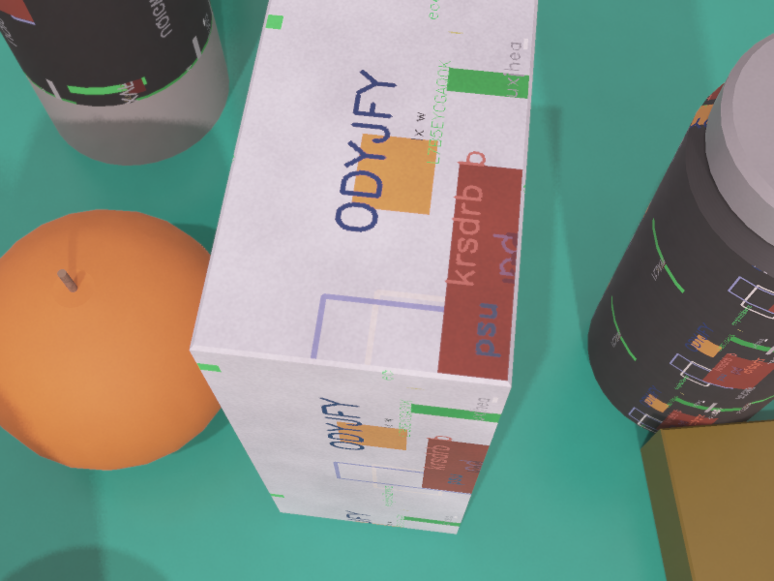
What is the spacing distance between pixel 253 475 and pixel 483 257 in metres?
0.170

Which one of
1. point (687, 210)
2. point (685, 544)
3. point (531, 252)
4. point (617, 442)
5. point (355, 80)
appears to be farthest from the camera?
point (531, 252)

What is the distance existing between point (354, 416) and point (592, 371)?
158 mm

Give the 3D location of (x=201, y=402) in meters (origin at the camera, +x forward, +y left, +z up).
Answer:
(0.279, 0.057, -0.034)

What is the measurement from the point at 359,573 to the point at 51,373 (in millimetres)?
120

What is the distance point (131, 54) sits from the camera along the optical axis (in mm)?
313

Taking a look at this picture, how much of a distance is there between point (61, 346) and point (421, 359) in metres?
0.132

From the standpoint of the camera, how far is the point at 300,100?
0.633ft

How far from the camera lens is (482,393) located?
17.2cm

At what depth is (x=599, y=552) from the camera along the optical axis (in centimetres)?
30.5

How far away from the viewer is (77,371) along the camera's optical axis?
25.7 centimetres

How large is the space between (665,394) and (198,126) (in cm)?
20.8

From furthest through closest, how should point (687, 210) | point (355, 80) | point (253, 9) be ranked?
point (253, 9)
point (687, 210)
point (355, 80)

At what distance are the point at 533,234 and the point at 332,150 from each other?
0.596 ft

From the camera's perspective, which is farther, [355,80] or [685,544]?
[685,544]

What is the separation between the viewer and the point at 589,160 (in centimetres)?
37.0

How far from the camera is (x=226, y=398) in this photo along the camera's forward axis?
0.196m

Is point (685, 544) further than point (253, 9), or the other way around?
point (253, 9)

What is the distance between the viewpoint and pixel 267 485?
0.273 metres

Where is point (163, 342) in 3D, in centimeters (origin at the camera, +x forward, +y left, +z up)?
(26.4, 6.5, -1.5)

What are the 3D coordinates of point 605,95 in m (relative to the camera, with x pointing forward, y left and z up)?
(0.384, -0.092, 0.082)

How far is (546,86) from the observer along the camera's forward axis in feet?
1.265
